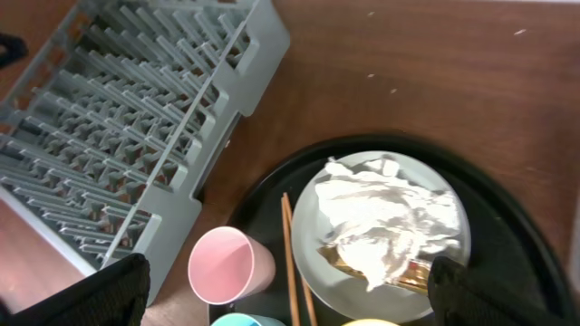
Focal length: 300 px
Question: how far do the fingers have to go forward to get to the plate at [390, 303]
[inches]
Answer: About 5.7 in, forward only.

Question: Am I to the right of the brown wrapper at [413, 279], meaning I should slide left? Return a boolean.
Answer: false

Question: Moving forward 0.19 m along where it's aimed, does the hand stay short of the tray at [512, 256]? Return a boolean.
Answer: false

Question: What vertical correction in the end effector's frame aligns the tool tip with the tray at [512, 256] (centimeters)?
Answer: The up/down move of the end effector in its own frame that lines it up with the tray at [512, 256] is 13.0 cm down.

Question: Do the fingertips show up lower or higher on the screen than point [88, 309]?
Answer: The fingertips are higher in the image.

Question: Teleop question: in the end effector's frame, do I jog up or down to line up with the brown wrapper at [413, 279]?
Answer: It's down in the gripper's frame.

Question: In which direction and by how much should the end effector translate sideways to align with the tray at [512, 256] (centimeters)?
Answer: It comes to 21.8 cm right.

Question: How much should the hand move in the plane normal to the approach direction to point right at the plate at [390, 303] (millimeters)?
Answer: It's 106 mm right and 188 mm down in the gripper's frame.

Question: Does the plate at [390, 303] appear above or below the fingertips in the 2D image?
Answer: In the 2D image, the plate at [390, 303] is below the fingertips.

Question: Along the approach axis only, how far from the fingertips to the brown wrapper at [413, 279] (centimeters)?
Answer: Approx. 13.3 cm.

